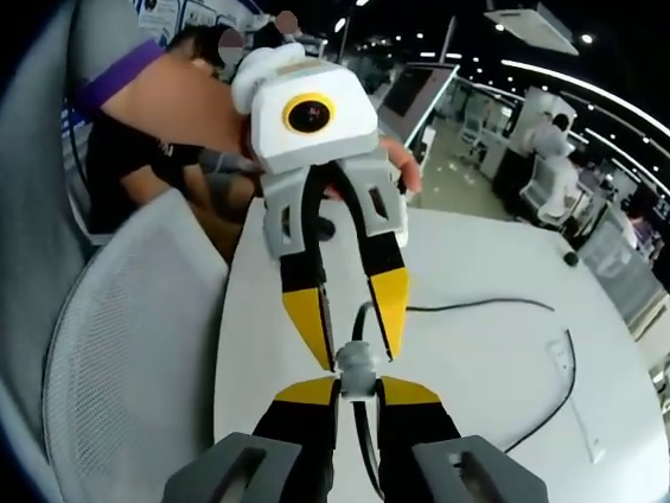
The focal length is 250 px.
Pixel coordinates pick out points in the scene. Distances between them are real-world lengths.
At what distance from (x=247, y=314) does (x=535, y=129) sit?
3361 millimetres

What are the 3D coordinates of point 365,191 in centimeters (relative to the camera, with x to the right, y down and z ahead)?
(1.9, -3.7, 15.1)

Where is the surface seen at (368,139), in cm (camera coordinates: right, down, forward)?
(2.0, -6.9, 14.3)

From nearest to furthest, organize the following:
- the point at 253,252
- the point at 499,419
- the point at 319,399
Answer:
the point at 319,399 < the point at 499,419 < the point at 253,252

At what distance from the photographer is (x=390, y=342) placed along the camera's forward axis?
0.123 meters

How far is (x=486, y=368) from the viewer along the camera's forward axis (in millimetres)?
305

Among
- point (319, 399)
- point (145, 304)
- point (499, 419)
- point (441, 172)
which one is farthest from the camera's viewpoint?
point (441, 172)

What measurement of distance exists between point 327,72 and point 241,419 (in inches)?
12.51

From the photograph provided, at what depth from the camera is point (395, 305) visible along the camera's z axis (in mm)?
127

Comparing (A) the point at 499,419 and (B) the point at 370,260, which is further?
(A) the point at 499,419

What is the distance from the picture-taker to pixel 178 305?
27.0 centimetres

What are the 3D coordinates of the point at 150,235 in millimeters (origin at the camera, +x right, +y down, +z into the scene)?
(-220, -20, 238)

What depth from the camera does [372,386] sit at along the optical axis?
104mm

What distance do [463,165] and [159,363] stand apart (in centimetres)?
452.6

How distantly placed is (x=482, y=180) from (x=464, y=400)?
3965mm

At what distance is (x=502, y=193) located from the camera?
9.291 feet

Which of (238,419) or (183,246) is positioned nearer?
(238,419)

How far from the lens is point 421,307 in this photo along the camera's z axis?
0.384m

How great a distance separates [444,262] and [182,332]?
47.9cm

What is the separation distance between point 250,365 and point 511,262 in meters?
0.623

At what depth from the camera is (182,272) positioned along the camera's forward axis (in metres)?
0.289

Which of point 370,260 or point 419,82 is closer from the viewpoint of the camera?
point 370,260

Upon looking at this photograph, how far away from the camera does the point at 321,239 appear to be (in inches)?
18.34
